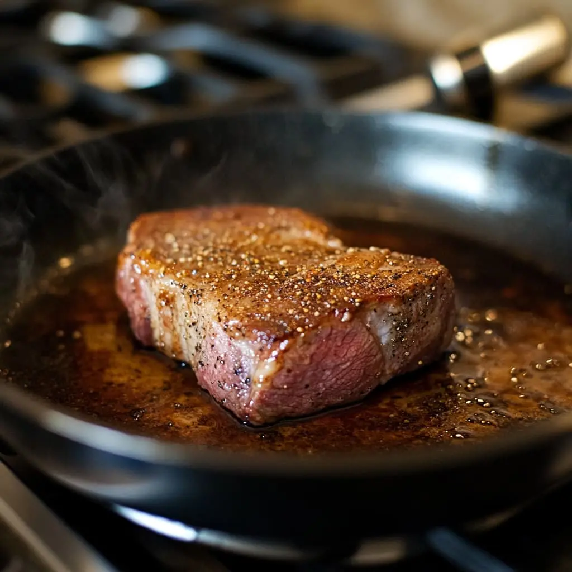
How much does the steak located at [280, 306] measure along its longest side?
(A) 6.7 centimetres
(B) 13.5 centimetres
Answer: (B) 13.5 centimetres
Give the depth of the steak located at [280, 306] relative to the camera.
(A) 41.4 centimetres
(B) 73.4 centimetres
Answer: (A) 41.4 centimetres
